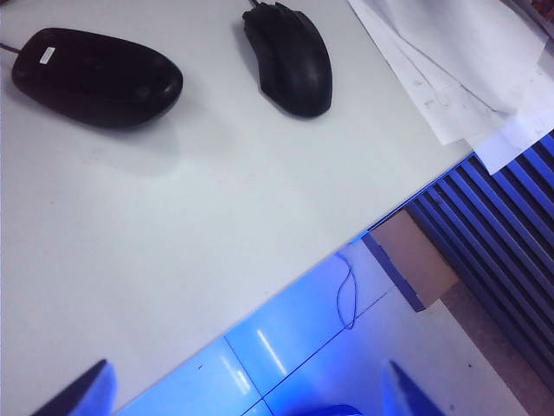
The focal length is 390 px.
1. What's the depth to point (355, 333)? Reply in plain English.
From the lens, point (355, 333) is about 42.3 inches away.
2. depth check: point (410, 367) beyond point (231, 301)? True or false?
true
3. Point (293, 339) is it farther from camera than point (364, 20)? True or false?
true
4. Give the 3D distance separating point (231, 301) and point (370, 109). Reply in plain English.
The actual distance between point (231, 301) and point (370, 109) is close to 8.8 inches.
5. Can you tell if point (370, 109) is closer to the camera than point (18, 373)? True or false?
false
